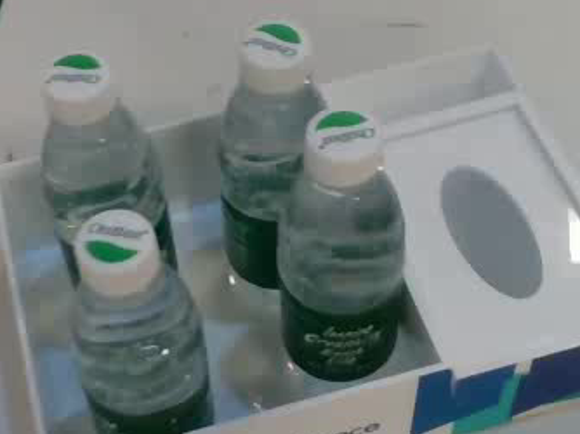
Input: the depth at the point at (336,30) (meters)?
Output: 0.751 m.
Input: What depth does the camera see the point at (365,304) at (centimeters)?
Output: 48.5 cm.
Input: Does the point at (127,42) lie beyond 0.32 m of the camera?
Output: Yes.
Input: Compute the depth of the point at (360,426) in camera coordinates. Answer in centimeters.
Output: 51.2 cm.
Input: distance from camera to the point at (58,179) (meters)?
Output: 0.489 m.
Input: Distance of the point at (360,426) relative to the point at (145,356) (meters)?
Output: 0.129 m.
